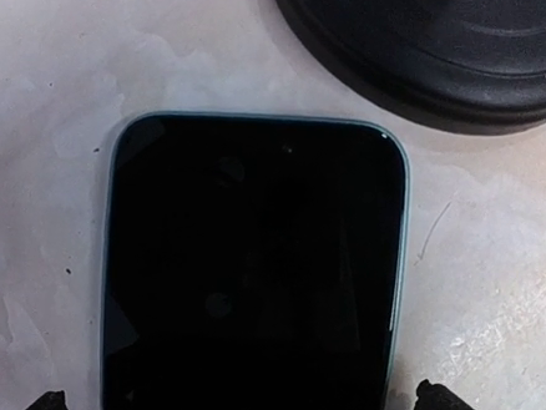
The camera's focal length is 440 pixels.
[INFO] pixel [495, 337] z-depth (centimeters): 10
[INFO] depth reading for pixel [438, 177] (centimeters): 11
[INFO] measured depth of pixel [187, 8] (centimeters): 11
[INFO] spatial distance pixel [473, 44] to pixel [31, 319] (centimeters): 14
[INFO] pixel [91, 97] distance from viewpoint (centimeters): 11
[INFO] distance from pixel [91, 97] to pixel [484, 224] (centimeters): 11
[INFO] pixel [473, 44] z distance from camera (centimeters): 9
